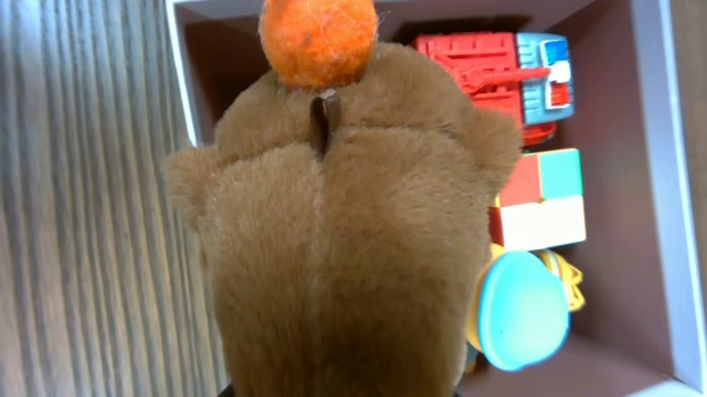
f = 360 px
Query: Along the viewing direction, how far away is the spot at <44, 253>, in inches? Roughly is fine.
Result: 7 inches
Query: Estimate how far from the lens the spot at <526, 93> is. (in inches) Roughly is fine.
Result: 6 inches
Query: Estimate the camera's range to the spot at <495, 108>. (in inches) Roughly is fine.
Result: 6 inches
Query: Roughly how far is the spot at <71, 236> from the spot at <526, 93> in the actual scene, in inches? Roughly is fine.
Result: 9 inches
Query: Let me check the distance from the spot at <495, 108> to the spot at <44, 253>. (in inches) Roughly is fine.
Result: 9 inches
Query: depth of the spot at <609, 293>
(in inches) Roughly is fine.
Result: 8 inches
